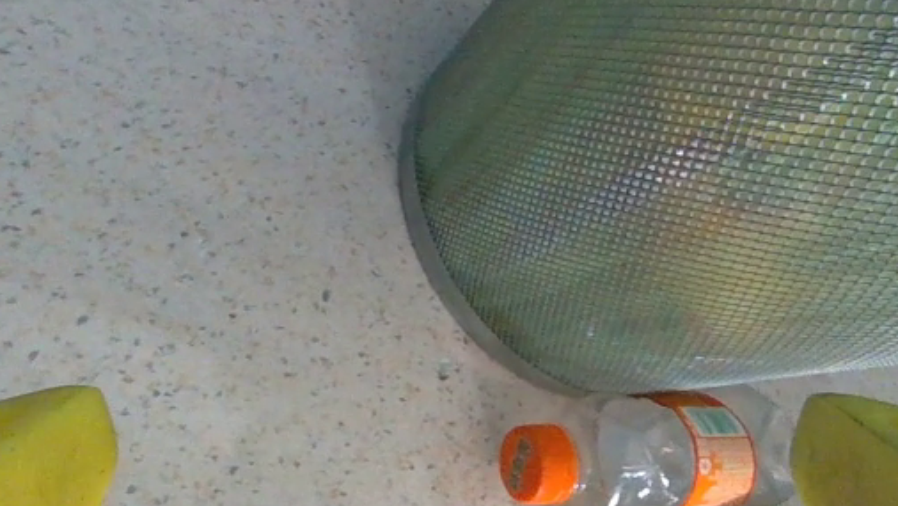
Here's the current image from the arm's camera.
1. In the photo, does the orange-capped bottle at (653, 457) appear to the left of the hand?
no
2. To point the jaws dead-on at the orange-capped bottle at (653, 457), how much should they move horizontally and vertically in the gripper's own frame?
8.5 cm to the right, then 16.4 cm down
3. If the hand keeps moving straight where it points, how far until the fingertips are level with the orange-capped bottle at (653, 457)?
13.6 cm
